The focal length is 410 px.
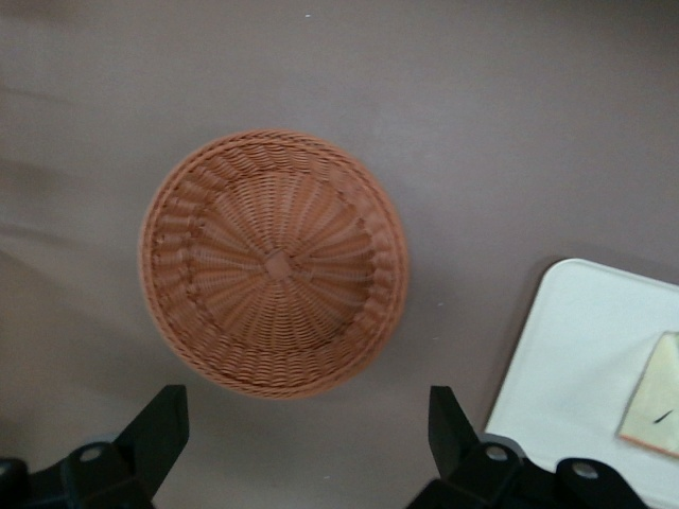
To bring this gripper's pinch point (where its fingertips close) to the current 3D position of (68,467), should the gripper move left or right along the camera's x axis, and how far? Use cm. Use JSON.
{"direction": "left", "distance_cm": 5.4}

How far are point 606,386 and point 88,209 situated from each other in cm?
66.1

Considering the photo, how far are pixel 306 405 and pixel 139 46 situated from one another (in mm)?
470

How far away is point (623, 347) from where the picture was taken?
477 mm

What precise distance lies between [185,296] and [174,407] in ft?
1.227

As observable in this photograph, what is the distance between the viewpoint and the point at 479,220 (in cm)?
46.8

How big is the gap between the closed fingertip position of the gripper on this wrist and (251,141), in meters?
0.322

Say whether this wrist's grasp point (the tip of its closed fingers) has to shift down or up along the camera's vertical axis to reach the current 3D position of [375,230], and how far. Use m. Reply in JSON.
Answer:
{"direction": "up", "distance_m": 0.085}

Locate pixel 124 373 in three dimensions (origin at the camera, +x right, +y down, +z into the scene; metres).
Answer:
(-0.284, 0.149, 0.534)

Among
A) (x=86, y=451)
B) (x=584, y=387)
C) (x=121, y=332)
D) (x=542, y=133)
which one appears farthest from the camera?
(x=121, y=332)

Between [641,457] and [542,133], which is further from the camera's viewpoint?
[641,457]

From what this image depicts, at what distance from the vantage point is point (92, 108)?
0.482m

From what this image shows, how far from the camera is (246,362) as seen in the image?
484 millimetres

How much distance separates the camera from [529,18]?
0.432m

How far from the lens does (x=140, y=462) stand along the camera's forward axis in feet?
0.375

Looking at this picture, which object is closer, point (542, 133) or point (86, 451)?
point (86, 451)

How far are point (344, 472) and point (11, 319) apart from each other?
47.7 centimetres

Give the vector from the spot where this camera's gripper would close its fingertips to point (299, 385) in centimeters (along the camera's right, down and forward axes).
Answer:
(-3.6, 8.9, 29.9)

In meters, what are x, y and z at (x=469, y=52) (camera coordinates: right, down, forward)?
(0.137, -0.224, 0.441)

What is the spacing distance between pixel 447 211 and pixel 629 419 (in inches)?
13.15

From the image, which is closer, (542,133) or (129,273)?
(542,133)

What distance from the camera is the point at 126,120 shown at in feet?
1.577

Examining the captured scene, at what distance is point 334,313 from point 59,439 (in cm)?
42.3

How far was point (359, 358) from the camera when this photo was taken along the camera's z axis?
0.447 metres

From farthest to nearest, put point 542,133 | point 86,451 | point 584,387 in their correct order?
point 584,387 → point 542,133 → point 86,451

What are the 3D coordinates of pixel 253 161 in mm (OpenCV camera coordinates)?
(-98, -108, 451)

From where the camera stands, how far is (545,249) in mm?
467
